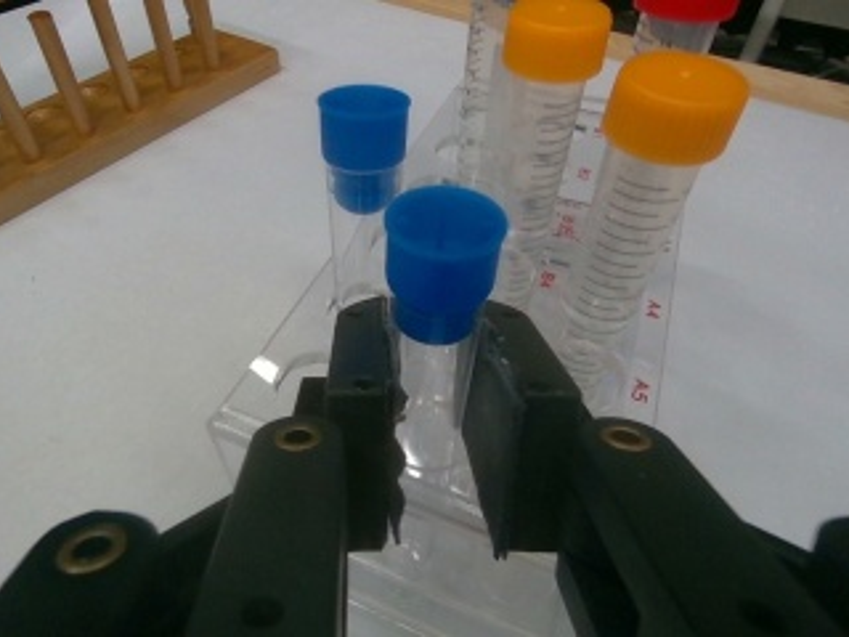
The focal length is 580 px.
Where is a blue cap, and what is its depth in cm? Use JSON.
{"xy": [447, 224], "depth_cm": 6.7}
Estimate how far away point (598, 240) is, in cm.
11.7
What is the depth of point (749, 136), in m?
0.305
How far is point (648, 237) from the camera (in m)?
0.110
